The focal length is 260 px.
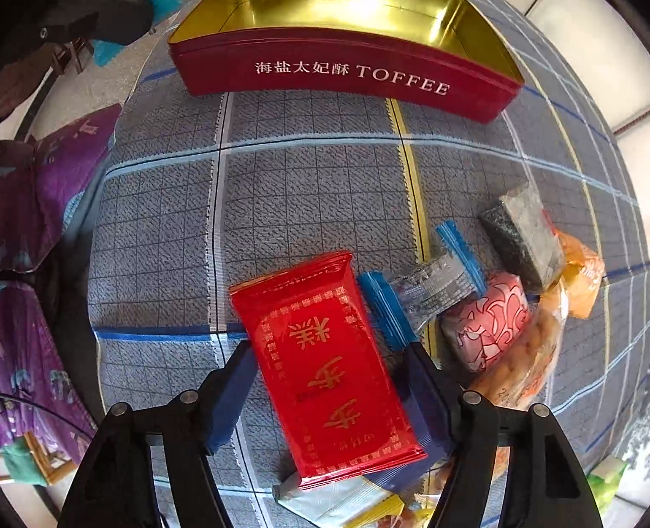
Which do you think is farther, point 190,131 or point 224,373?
point 190,131

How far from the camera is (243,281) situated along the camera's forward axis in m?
0.133

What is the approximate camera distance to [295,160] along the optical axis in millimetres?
148

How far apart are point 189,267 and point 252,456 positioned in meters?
0.116

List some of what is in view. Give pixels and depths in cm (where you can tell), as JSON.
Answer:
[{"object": "grey block", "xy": [522, 235], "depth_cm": 11.9}, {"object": "blue-ended clear wrapper", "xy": [425, 286]}, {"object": "checked tablecloth", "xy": [285, 193], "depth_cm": 14.4}, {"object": "orange bag", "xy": [582, 269]}, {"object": "red packet", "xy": [323, 366]}]

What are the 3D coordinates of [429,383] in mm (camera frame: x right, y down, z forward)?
(38, 43, 81)

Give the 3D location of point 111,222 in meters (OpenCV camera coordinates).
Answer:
(-0.152, -0.032, 0.137)

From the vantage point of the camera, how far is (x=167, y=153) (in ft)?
0.483

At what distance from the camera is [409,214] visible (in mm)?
145

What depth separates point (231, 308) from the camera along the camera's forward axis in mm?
130

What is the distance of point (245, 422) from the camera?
0.120m

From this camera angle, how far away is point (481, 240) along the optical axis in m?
0.144

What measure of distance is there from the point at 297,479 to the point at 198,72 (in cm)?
25.8

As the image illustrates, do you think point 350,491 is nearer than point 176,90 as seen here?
Yes

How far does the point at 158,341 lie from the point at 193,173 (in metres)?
0.106

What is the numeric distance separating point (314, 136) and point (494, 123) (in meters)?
0.160

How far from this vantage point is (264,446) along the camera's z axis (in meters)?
0.117

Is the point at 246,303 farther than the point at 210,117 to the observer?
No
